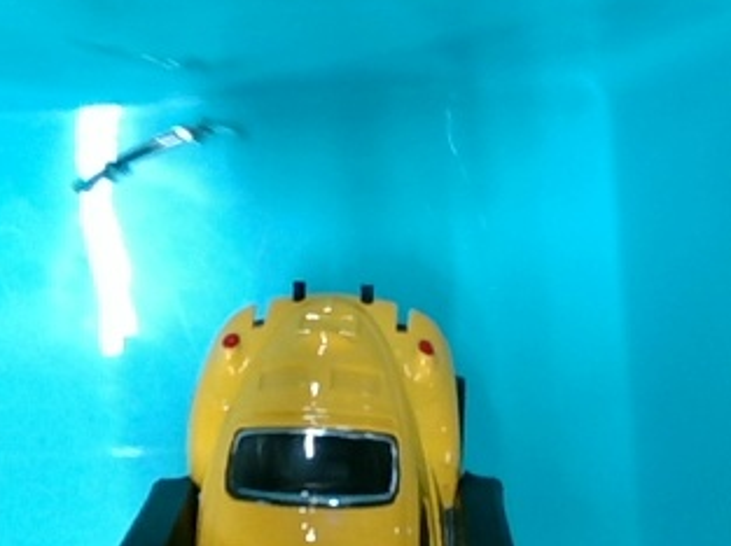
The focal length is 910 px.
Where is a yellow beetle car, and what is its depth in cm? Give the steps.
Location: (323, 442)
Endpoints: (199, 509), (451, 509)
Span in pixels = 451 - 199 = 252 px
Actual span ~ 4.0 cm
Depth = focal length * actual span / span in pixels = 910 * 4.0 / 252 = 14.4 cm
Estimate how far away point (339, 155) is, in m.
0.210
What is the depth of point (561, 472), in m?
0.218
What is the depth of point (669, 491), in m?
0.208
